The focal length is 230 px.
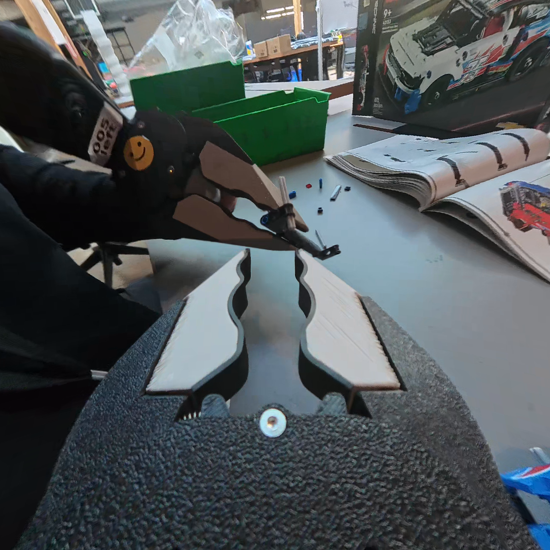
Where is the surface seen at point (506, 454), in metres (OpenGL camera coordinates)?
(0.132, -0.103, -0.132)

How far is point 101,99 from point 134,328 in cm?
19.8

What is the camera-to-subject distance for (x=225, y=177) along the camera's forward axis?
0.18 meters

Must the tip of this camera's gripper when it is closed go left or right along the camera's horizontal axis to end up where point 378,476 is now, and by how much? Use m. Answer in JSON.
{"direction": "right", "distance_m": 0.020}

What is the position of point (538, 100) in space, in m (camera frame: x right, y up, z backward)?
(0.414, 0.274, -0.363)

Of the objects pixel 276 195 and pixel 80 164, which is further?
pixel 80 164

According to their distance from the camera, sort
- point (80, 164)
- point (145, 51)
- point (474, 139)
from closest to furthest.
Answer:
1. point (474, 139)
2. point (145, 51)
3. point (80, 164)

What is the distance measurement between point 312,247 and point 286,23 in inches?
222.05

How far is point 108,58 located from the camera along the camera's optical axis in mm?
3111

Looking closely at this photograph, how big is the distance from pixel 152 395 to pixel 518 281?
29.7 centimetres

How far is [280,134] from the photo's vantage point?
48.0 centimetres

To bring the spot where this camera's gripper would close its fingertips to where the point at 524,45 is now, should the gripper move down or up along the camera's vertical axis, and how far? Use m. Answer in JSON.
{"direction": "up", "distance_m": 0.339}

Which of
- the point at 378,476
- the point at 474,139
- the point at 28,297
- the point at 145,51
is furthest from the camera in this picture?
the point at 145,51

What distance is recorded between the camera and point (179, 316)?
0.280 ft

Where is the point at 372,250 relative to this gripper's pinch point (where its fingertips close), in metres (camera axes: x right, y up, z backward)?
(0.115, 0.015, -0.118)

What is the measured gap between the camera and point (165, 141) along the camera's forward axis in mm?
176

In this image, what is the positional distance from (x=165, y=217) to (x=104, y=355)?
137 millimetres

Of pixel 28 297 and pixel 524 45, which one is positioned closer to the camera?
pixel 28 297

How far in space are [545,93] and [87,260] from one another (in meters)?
1.82

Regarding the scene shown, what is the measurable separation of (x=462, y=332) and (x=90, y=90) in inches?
11.84

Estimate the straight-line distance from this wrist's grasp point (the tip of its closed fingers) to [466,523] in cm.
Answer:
13.1

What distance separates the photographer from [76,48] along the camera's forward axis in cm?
387.0

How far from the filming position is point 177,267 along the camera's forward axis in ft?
1.00

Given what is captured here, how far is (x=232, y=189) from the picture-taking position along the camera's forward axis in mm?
176

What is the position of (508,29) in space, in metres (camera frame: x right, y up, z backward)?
(0.368, 0.386, -0.363)

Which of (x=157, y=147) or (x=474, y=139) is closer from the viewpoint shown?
(x=157, y=147)

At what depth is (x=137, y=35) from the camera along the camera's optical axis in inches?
173.99
